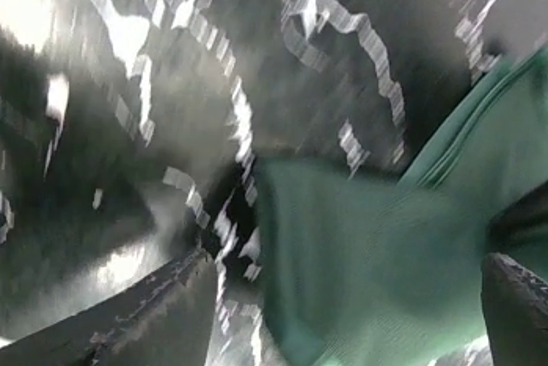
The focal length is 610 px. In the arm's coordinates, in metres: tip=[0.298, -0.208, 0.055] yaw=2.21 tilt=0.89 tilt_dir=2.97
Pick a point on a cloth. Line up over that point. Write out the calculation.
Cloth: pixel (369, 280)
Spot straight below the gripper: (278, 231)
Offset right in the picture ≈ 0.024 m
Offset up in the picture ≈ -0.018 m
Picture right, in the arm's axes = (cos(yaw), sin(yaw)) = (cos(2.21), sin(2.21)) = (-0.597, 0.803)
Picture up, in the arm's axes = (-sin(yaw), cos(yaw)) = (-0.803, -0.597)
Move = offset right * picture right + offset up * picture up = 0.024 * (-0.597, 0.803) + (-0.018) * (-0.803, -0.597) = (0.000, 0.030) m
Target = tip + move = (0.298, -0.208) + (0.000, 0.030) = (0.298, -0.178) m
Length of the move = sqrt(0.000^2 + 0.030^2) = 0.030 m
Lined up before the move (within 0.02 m)? 0.030 >= 0.02, so no
